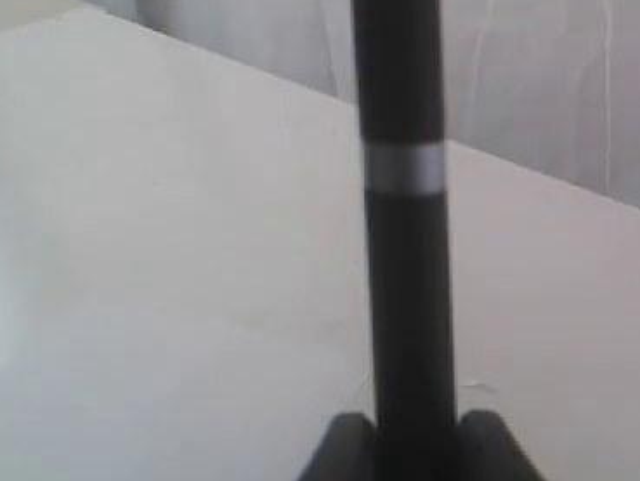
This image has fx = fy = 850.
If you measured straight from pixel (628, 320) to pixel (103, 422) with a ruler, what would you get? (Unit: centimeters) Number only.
29.8
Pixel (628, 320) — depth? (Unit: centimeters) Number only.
47.9
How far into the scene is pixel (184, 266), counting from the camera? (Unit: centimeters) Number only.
59.9
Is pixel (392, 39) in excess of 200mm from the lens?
No
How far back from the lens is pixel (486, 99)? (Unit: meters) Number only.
0.794
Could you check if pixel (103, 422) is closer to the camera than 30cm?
No
